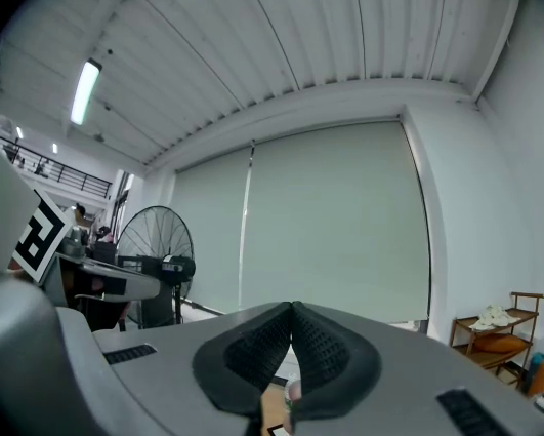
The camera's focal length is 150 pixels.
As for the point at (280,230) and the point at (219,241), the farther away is the point at (219,241).
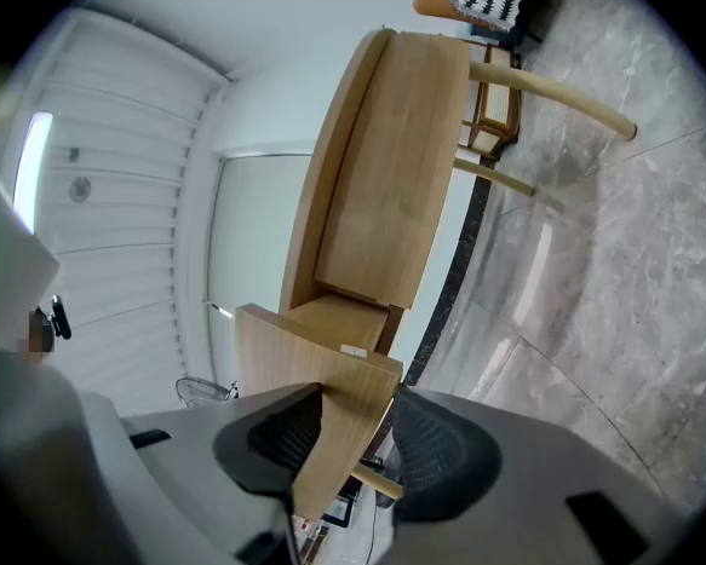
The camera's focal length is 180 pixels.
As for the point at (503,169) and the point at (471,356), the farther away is the point at (503,169).
